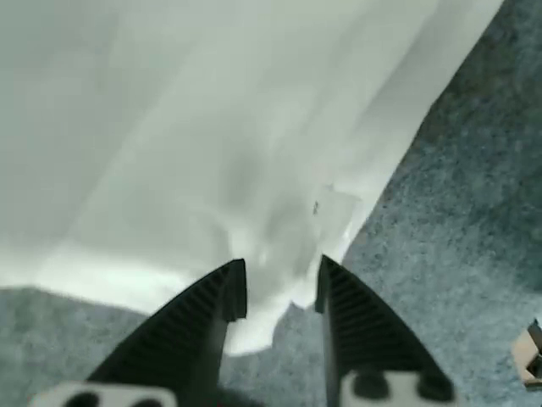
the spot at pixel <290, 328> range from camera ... 0.17 m
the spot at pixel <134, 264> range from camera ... 0.13 m
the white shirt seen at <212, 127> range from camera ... 0.12 m
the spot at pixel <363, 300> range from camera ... 0.10 m
